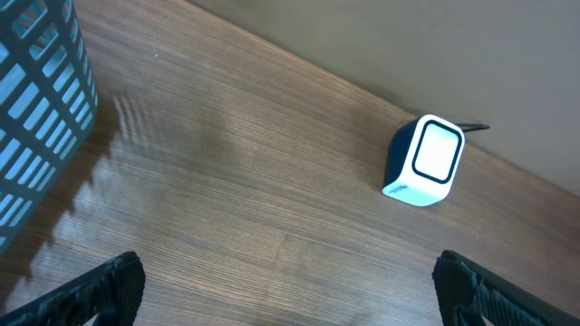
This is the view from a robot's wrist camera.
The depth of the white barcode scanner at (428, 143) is 43 cm.
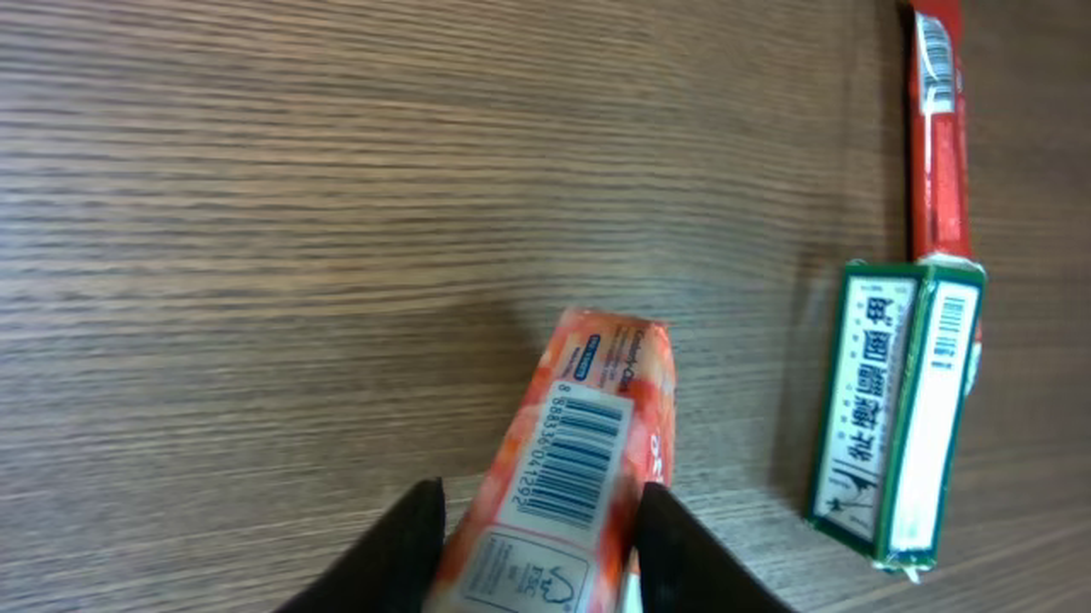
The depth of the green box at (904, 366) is 17 cm.
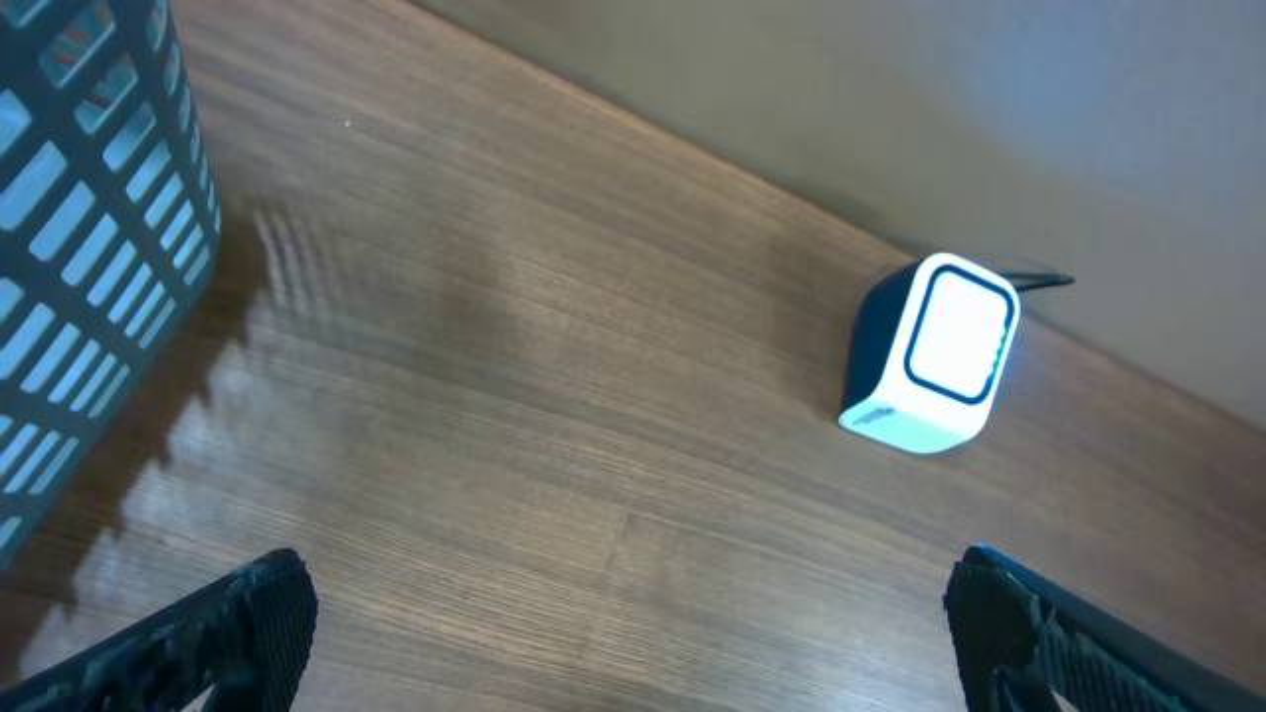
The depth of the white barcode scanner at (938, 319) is 43 cm.
